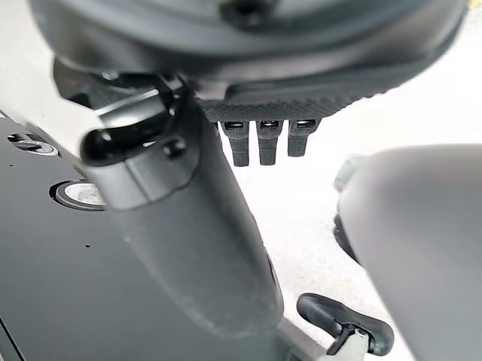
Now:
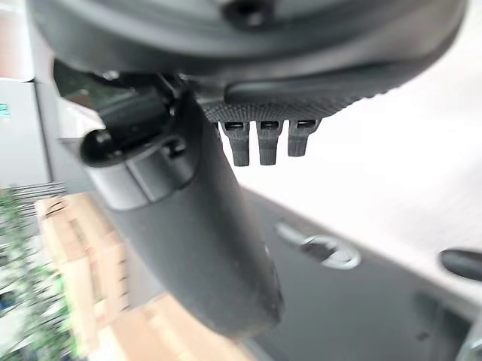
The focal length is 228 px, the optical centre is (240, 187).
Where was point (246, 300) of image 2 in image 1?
on the gripper
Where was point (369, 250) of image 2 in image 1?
hidden
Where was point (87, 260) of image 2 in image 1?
out of view
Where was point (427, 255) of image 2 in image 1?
[285, 303]
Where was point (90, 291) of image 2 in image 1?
out of view
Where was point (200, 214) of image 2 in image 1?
on the gripper
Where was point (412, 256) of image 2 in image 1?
hidden
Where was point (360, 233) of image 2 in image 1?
hidden
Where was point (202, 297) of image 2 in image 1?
on the gripper
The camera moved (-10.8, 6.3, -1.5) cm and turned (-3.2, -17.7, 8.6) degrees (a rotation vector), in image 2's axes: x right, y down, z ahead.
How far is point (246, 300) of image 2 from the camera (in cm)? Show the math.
Match in image 1: it moves with the camera, so can't triangulate
Depth ≈ 8.0 cm
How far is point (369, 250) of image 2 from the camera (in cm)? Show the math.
Match in image 1: hidden, so can't triangulate
Depth ≈ 57.2 cm
